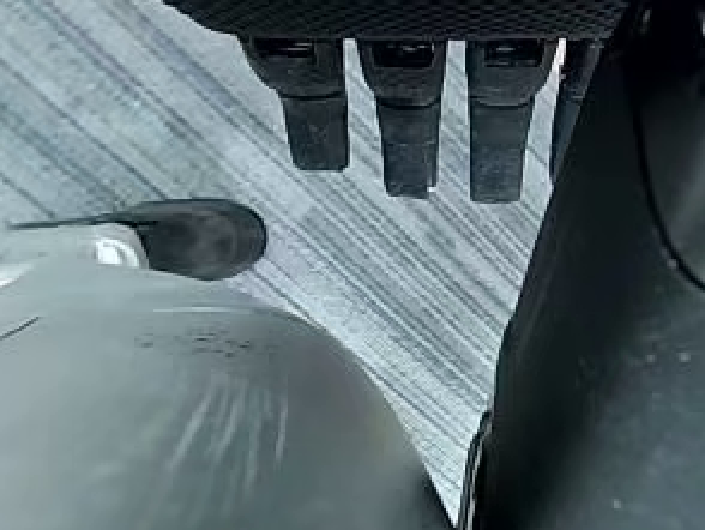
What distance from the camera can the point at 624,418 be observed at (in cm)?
6.4

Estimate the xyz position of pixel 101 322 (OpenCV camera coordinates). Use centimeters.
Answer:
(-3.5, 0.8, 11.3)

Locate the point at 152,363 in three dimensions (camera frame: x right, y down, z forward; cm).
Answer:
(-2.5, 1.2, 10.4)

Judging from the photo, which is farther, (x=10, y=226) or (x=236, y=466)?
(x=10, y=226)

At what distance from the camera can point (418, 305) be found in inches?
25.04

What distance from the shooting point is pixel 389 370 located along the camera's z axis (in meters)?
0.636

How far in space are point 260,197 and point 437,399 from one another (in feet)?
0.759

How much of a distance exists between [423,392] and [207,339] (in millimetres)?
550

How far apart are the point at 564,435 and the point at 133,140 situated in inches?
21.05

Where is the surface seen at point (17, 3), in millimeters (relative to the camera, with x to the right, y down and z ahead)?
(-228, -183, 535)

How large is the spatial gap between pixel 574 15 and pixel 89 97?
0.528 m

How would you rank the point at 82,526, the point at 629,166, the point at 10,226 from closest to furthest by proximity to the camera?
the point at 629,166 → the point at 82,526 → the point at 10,226

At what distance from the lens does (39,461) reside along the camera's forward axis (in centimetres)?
8.5

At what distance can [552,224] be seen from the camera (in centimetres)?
6.9

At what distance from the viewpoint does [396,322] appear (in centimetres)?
63.2

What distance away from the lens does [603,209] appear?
0.059m

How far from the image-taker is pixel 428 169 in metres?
0.189

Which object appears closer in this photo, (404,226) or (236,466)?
(236,466)

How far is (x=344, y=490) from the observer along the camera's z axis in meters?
0.091

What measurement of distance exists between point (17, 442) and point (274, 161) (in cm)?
51.2

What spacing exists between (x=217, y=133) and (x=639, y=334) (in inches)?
21.38

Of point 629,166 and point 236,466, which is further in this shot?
point 236,466

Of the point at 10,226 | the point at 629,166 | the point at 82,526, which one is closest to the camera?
the point at 629,166
